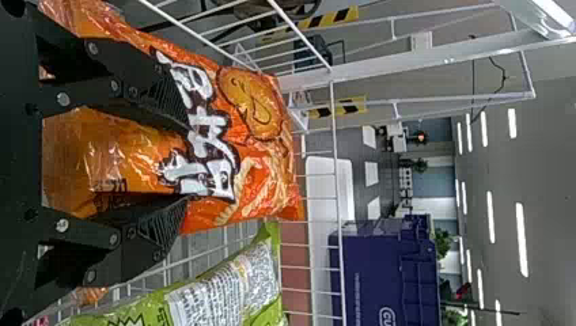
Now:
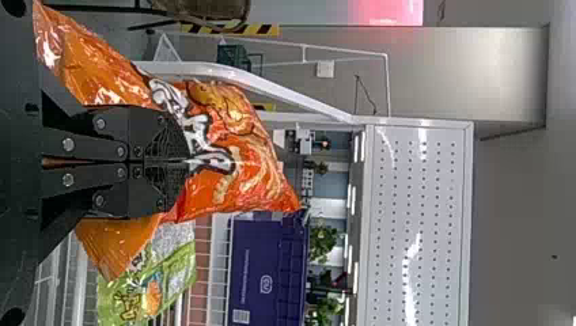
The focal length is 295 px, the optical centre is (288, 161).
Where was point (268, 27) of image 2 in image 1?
[345, 13]
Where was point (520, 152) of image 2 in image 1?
out of view
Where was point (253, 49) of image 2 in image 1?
[332, 37]
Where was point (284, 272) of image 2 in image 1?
[411, 304]
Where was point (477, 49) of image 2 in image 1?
out of view
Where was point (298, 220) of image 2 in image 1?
[422, 233]
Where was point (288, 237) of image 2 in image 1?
[412, 256]
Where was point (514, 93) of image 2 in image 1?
out of view
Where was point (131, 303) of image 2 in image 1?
out of view
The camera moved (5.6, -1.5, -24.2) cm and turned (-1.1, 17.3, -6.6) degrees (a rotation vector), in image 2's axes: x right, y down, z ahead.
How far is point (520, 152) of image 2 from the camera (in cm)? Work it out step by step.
Match in image 1: out of view, so can't triangulate
Depth by eye ≈ 226.7 cm
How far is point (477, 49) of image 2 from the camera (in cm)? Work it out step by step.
Match in image 1: out of view, so can't triangulate
Depth by eye ≈ 206.4 cm
